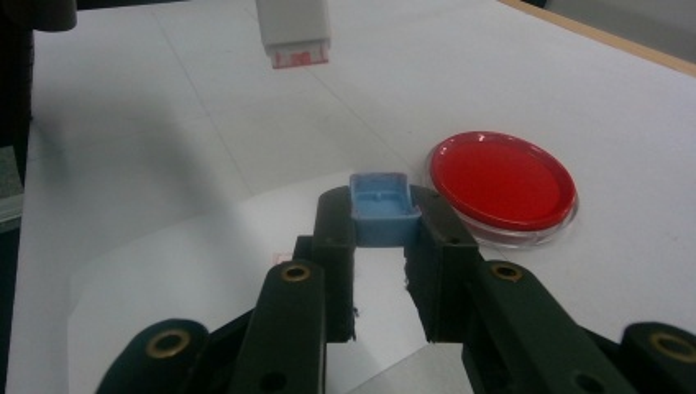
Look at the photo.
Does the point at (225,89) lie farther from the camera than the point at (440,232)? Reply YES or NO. YES
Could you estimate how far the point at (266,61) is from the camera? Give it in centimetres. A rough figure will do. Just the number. 31
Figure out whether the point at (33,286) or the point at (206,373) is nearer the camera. point at (206,373)
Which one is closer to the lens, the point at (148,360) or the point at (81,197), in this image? point at (148,360)
